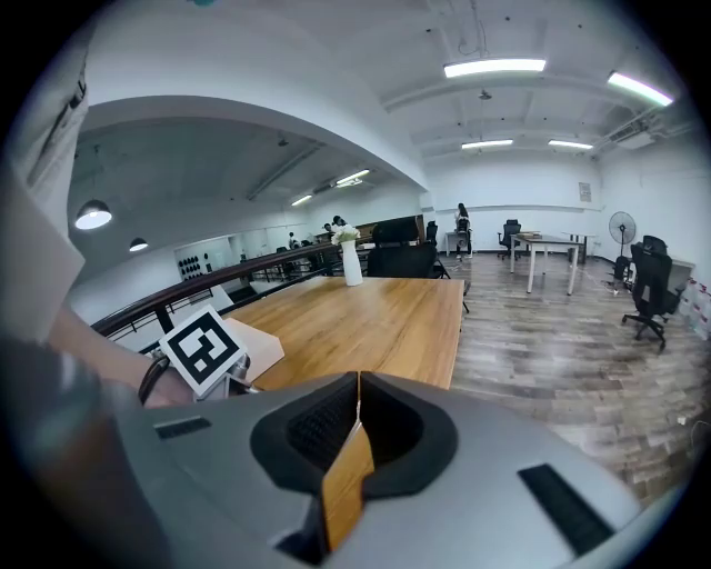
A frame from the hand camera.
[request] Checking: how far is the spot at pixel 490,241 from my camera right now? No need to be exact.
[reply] approx. 426 cm
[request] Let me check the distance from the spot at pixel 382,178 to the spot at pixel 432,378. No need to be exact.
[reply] approx. 610 cm
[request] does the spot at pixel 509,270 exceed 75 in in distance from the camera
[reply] yes
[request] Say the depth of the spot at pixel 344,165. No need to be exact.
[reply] approx. 437 cm
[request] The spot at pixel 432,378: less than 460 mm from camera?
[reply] yes
